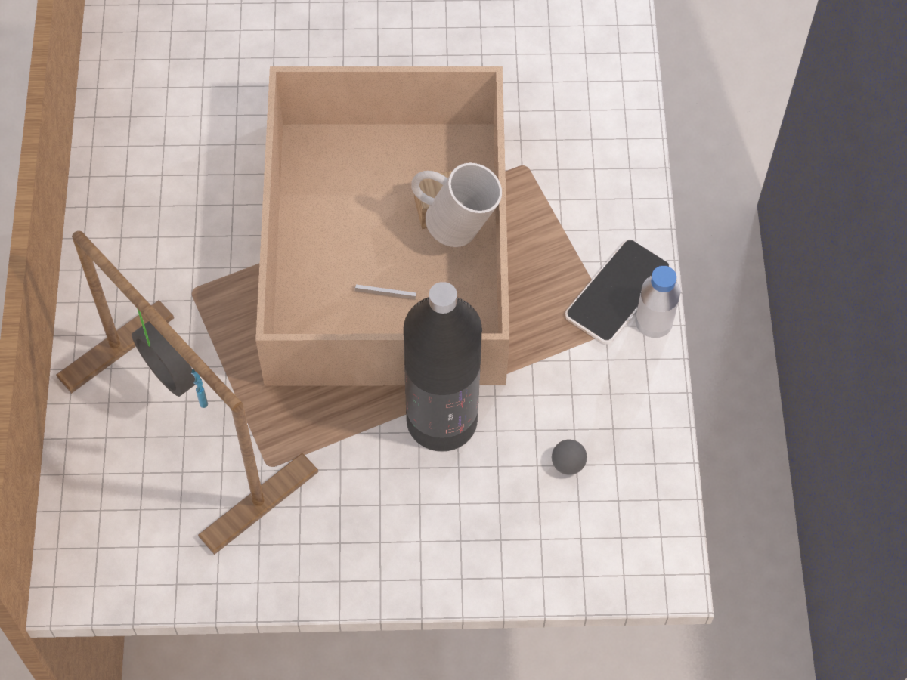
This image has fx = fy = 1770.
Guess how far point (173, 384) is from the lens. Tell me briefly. That's 2.11 m.
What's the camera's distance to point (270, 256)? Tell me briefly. The camera is 2.19 m from point (270, 256).
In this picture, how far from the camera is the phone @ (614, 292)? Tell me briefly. Estimated at 2.25 m.
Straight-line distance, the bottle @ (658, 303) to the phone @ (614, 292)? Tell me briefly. Roughly 0.11 m.
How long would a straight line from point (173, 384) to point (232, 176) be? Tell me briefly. It's about 0.36 m.
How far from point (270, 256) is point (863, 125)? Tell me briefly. Best guess: 0.81 m.
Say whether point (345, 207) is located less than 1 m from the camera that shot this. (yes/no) No.
